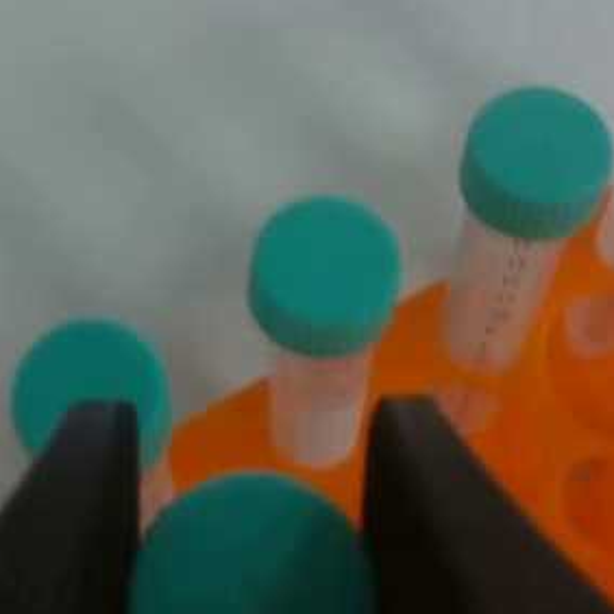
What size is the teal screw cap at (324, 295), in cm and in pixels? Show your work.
Actual size ≈ 2.1 cm
Opposite edges: (324, 197), (324, 355)
Apparent size = 355 - 197 = 158 px
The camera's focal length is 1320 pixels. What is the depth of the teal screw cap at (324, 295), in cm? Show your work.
Depth = focal length * actual size / apparent size = 1320 * 2.1 / 158 = 17.5 cm
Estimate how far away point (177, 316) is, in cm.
28.7
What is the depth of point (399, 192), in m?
0.30
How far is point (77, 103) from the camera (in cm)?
32.2
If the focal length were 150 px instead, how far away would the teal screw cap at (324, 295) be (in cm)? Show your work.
Depth = focal length * actual size / apparent size = 150 * 2.1 / 158 = 2.0 cm
